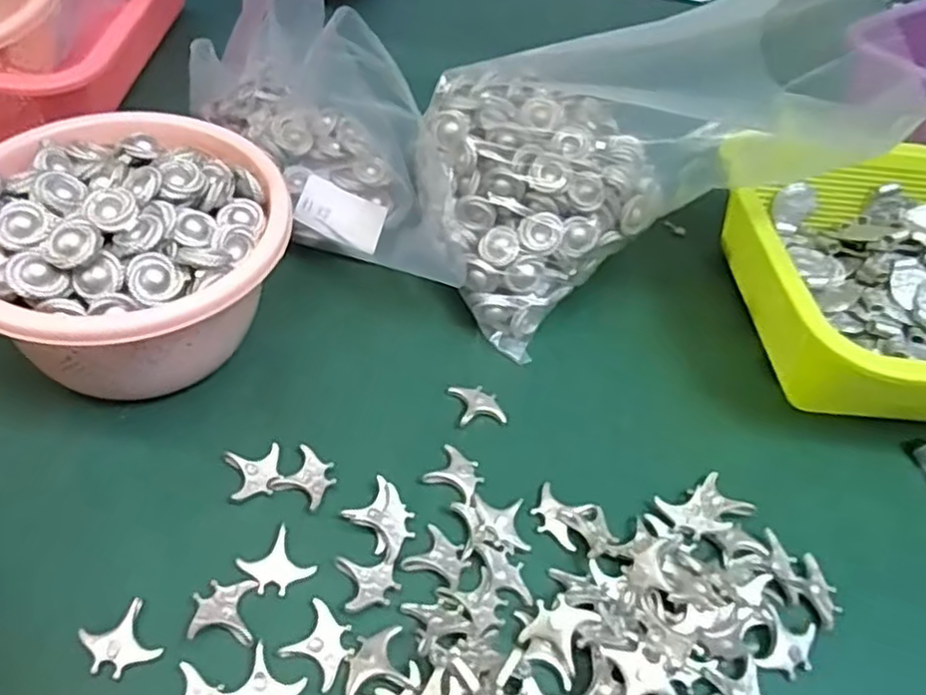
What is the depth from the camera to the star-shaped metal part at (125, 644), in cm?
26.4
